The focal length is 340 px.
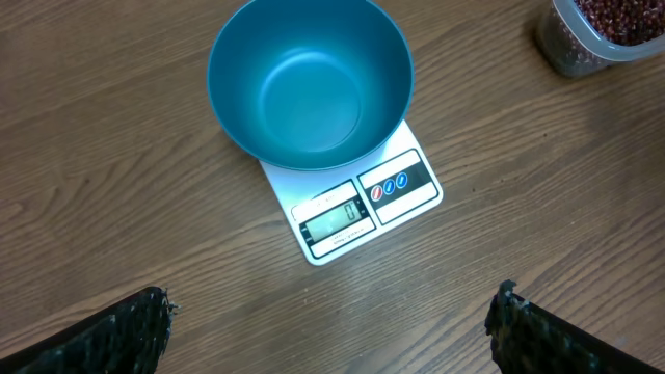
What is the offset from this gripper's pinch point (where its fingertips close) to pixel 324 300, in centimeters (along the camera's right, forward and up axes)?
(-0.8, 23.6, -7.7)

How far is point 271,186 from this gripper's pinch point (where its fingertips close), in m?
0.249

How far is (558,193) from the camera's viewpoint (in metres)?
0.360

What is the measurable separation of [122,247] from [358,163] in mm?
253

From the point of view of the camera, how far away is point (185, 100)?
37.5cm

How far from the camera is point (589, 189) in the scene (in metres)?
0.362

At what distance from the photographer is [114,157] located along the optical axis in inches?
14.11

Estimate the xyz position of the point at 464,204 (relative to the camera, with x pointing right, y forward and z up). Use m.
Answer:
(0.138, 0.355, -0.017)

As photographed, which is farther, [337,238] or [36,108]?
[36,108]

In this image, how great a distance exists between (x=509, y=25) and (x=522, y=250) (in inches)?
10.60

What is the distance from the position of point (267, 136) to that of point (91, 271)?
22.1 cm

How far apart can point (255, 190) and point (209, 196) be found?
48 millimetres

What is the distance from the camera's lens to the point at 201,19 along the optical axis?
15.69 inches

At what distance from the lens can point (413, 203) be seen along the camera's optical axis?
0.338 metres

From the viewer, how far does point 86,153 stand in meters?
0.359

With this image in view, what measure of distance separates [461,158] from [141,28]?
1.307 feet

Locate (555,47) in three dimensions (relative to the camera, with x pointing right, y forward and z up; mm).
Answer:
(245, 370, 156)

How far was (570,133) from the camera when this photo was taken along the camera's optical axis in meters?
0.376

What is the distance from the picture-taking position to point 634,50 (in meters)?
0.318

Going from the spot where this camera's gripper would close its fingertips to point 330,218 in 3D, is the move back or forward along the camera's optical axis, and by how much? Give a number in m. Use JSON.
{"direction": "forward", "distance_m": 0.235}

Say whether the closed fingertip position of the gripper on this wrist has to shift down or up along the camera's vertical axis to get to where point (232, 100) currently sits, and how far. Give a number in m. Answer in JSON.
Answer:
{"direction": "up", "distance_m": 0.111}

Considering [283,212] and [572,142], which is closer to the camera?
[283,212]

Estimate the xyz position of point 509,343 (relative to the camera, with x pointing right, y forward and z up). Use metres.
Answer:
(0.046, 0.088, -0.041)

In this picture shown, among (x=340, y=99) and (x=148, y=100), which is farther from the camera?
(x=148, y=100)

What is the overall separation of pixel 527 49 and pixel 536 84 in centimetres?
4.7
